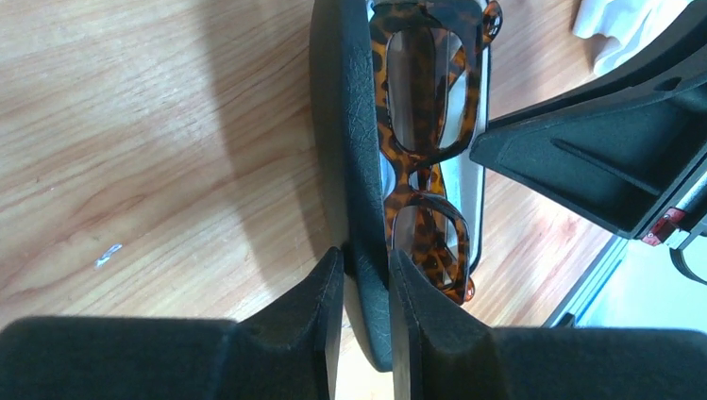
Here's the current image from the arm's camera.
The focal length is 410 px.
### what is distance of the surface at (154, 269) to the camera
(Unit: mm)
From the lens, the surface at (154, 269) is about 151mm away.

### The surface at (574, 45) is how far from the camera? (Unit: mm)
In this image, the depth of the surface at (574, 45) is roughly 314mm.

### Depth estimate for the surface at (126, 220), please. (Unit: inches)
The surface at (126, 220) has a depth from the camera of 5.5in.

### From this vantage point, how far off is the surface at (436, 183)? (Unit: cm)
The estimated depth of the surface at (436, 183) from the camera is 17.7cm.

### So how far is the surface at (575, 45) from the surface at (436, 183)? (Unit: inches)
Going straight from the surface at (575, 45) to the surface at (436, 183) covers 8.9in.

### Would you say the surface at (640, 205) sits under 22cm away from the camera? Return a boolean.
true

